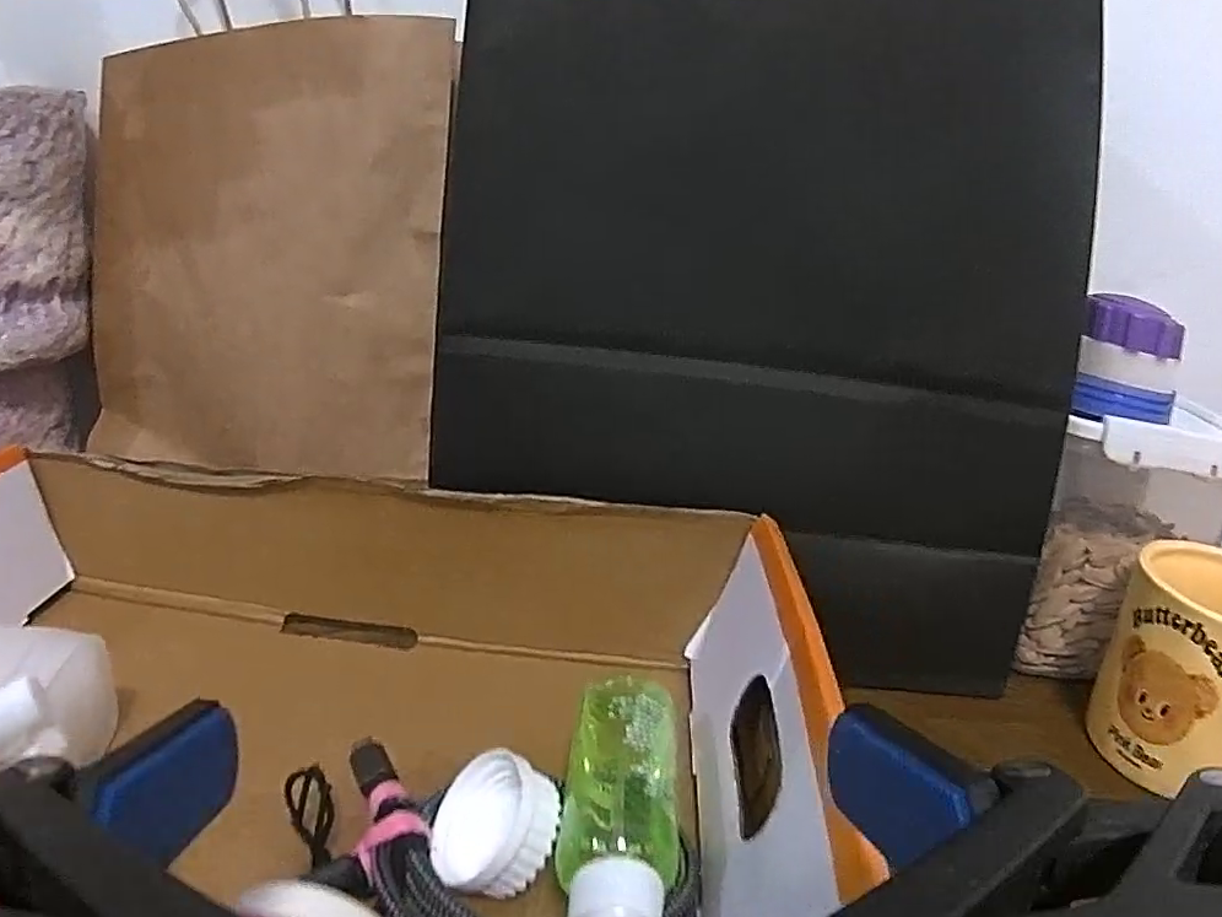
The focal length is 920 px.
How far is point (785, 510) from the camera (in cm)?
35.0
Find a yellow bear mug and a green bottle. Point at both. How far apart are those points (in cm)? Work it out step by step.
Yellow bear mug: at (1218, 652), depth ≈ 25.7 cm
Green bottle: at (618, 852), depth ≈ 21.2 cm
Offset in the image plane ≈ 22.6 cm
Depth offset = 25.7 - 21.2 = 4.5 cm
Straight-line distance = √(offset in the image plane² + depth offset²) = √(22.6² + 4.5²) = 23.0 cm
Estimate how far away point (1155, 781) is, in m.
0.280
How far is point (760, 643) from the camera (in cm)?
28.6
